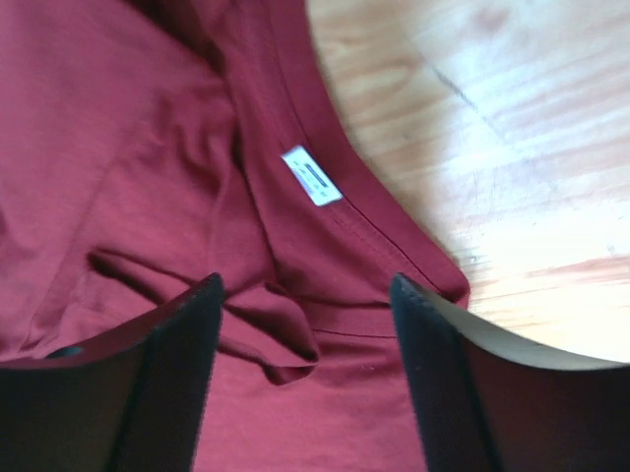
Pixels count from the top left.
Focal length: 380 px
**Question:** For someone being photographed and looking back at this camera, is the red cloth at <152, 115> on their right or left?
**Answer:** Right.

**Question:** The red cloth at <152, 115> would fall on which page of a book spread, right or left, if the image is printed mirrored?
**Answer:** Right.

